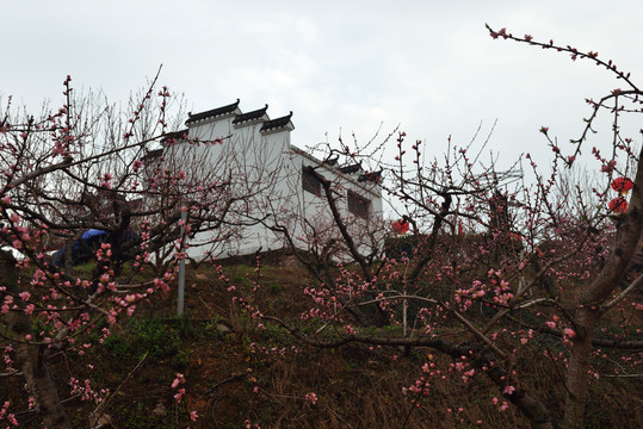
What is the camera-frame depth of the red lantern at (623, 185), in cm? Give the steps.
Edges: (611, 185), (633, 185)
Real size across the view ≈ 18.6 cm
Apparent size = 633 - 611 = 22 px
Focal length ≈ 430 px
Distance from the camera = focal length * real size / apparent size = 430 * 18.6 / 22 = 363.5 cm
